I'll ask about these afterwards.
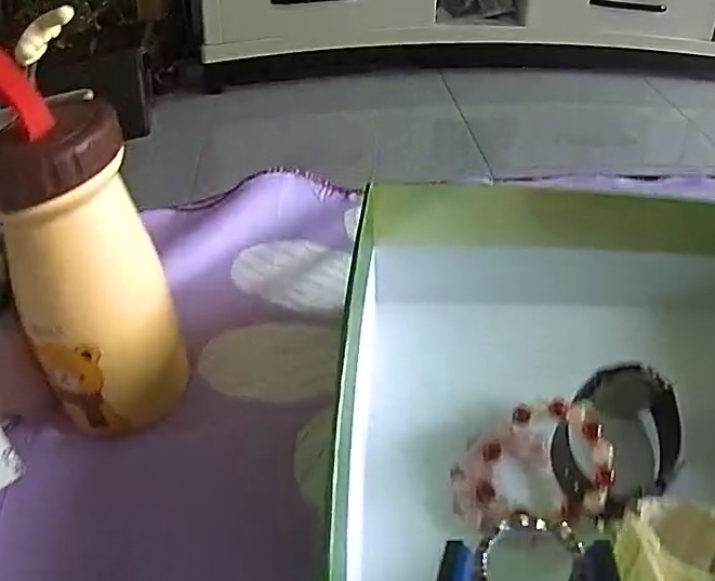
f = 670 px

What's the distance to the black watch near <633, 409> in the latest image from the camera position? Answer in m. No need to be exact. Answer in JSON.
{"answer_m": 0.3}
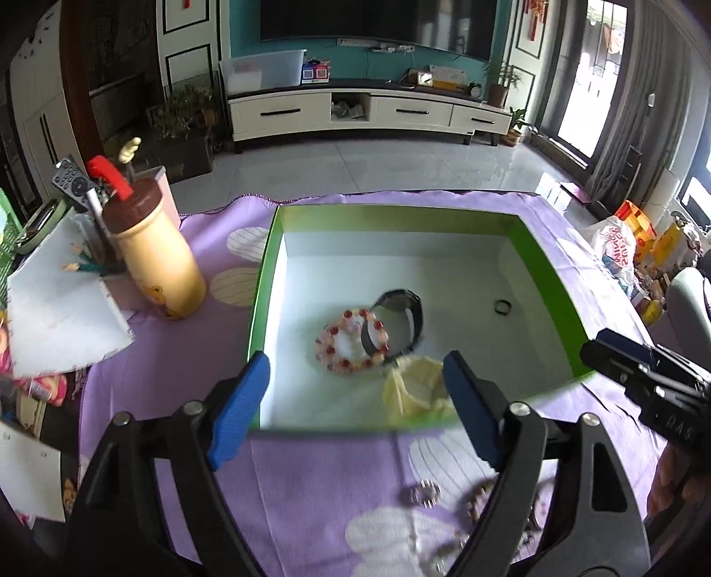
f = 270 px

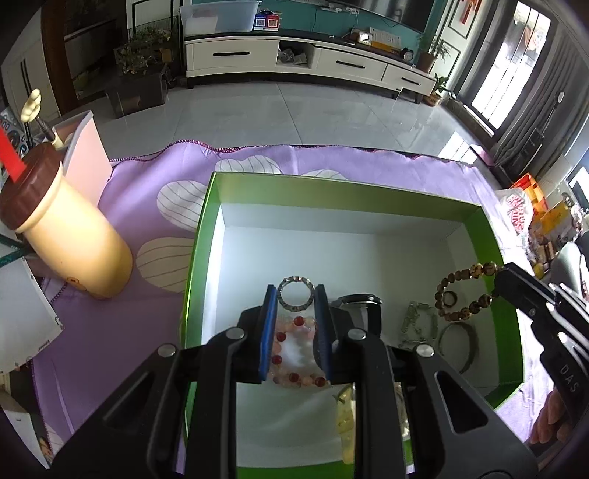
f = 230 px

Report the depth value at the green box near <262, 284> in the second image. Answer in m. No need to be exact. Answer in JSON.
{"answer_m": 0.2}
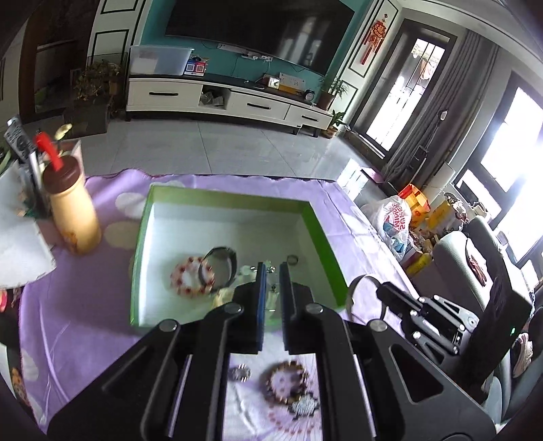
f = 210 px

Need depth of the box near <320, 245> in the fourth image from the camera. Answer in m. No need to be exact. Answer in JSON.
{"answer_m": 0.3}
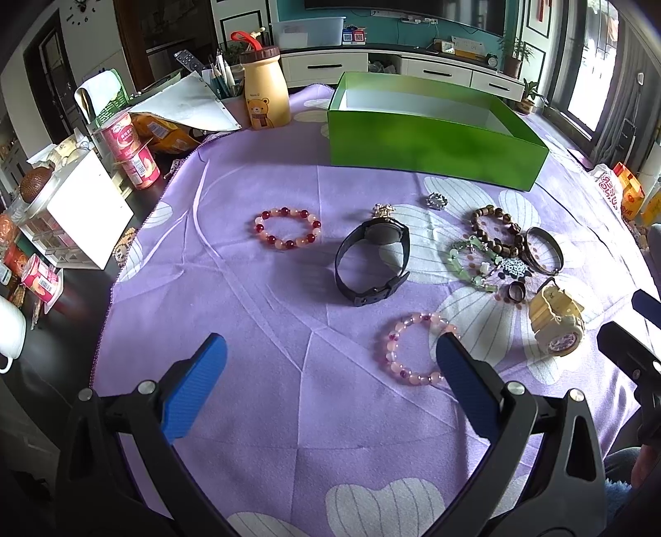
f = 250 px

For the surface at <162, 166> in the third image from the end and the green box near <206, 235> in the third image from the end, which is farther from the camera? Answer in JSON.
{"answer": "surface at <162, 166> in the third image from the end"}
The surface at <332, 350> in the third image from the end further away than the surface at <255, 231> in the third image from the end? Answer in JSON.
{"answer": false}
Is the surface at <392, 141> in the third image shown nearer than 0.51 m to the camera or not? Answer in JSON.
{"answer": false}
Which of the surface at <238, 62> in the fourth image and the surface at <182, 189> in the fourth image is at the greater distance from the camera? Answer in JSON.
{"answer": "surface at <238, 62> in the fourth image"}
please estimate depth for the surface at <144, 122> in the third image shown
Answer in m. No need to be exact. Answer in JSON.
{"answer_m": 1.0}
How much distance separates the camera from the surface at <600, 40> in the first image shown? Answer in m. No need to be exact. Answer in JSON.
{"answer_m": 1.7}
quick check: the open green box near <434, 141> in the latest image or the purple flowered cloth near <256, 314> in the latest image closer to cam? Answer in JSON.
{"answer": "purple flowered cloth"}
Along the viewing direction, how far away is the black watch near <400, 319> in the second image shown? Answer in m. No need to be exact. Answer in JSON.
{"answer_m": 0.3}
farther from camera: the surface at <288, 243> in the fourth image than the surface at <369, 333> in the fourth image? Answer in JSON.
{"answer": true}
